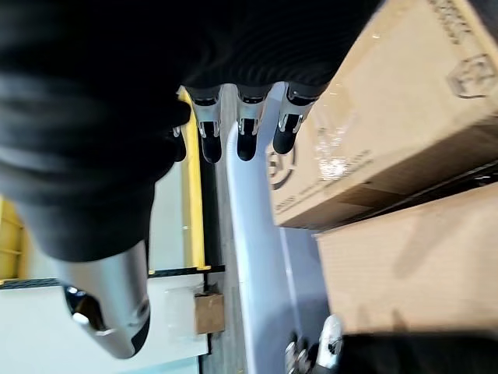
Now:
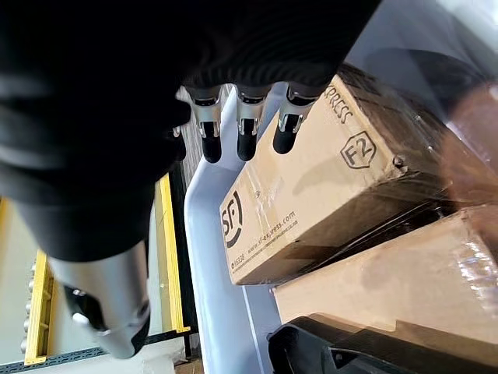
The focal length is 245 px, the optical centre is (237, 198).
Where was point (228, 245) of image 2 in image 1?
[274, 188]
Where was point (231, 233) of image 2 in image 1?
[280, 175]
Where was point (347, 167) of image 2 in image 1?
[453, 97]
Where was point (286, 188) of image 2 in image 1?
[362, 124]
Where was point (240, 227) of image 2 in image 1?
[292, 169]
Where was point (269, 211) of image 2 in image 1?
[335, 150]
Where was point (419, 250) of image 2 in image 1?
out of view
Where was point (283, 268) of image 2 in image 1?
[334, 212]
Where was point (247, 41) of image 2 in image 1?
on the gripper
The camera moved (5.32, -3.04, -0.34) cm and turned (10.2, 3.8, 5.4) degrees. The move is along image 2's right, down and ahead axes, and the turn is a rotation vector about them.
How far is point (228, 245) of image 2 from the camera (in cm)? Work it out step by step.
In image 1: (274, 188)
Lens distortion: small
Corrected for the turn = (274, 188) rotated by (-10.2, -3.8, -5.4) degrees = (259, 229)
Disparity in x = 259 - 228 = 31 px
Pixels from centre = 259 - 237 = 22 px
Depth = (focal length * move right - pixels from centre * move ahead) / disparity = (245 * 5.32 - 22 * (-0.34)) / 31 = (1303.4 - (-7.48)) / 31 = 1310.88 / 31 = 42.3 cm
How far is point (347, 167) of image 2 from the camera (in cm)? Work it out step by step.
In image 1: (453, 97)
Lens distortion: small
Corrected for the turn = (453, 97) rotated by (-10.2, -3.8, -5.4) degrees = (407, 132)
Disparity in x = 407 - 347 = 60 px
Pixels from centre = 407 - 237 = 170 px
Depth = (focal length * move right - pixels from centre * move ahead) / disparity = (245 * 5.32 - 170 * (-0.34)) / 60 = (1303.4 - (-57.8)) / 60 = 1361.2 / 60 = 22.7 cm
